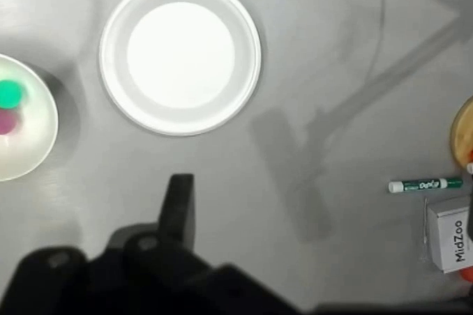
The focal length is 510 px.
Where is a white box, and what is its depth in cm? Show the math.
Position in the image: (455, 235)
Opposite edges: (442, 201), (461, 269)
Size in the image = √((461 − 442)² + (269 − 201)²) = 71 px
Actual size ≈ 11.8 cm
Distance = focal length × actual size ÷ size in the image = 510 × 11.8 ÷ 71 = 84.8 cm
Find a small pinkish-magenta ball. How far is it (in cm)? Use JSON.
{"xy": [1, 122], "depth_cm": 69.0}
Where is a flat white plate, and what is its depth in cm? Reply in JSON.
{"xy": [181, 56], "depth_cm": 72.9}
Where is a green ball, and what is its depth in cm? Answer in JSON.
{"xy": [7, 95], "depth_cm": 67.5}
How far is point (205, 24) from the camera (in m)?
0.718
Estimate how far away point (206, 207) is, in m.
0.803
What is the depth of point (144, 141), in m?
0.765
